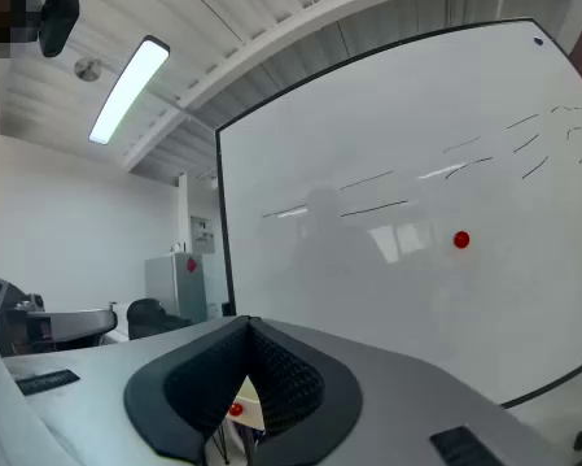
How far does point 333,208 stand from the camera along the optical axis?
1.602 feet

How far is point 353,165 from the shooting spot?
1.570 ft

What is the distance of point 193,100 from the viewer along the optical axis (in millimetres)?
1563

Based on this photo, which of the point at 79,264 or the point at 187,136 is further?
the point at 187,136

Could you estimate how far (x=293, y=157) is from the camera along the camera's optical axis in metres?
0.541

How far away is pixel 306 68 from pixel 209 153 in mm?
2019

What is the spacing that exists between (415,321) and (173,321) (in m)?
1.325

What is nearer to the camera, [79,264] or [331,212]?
[331,212]

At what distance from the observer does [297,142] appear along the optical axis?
541 millimetres

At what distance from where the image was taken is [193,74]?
4.734ft

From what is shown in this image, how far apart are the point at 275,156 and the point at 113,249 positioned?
112.84 inches

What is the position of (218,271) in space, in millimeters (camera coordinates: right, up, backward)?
(-1345, -755, -3498)

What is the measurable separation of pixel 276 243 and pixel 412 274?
33.7 cm

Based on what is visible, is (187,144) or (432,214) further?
(187,144)

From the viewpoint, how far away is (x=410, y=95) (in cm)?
42.8

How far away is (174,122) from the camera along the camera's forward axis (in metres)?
1.751

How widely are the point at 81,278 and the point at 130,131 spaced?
2063mm

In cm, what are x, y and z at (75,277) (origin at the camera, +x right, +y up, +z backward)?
(-262.3, -64.0, -154.3)

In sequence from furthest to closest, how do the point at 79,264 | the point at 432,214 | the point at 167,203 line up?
the point at 167,203
the point at 79,264
the point at 432,214

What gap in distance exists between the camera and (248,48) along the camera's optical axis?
130.2cm

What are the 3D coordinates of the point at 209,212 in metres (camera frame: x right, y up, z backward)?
(-1.587, 0.396, -3.579)

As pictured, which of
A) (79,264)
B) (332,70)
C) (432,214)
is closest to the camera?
(432,214)

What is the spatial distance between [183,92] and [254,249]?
7.054 feet
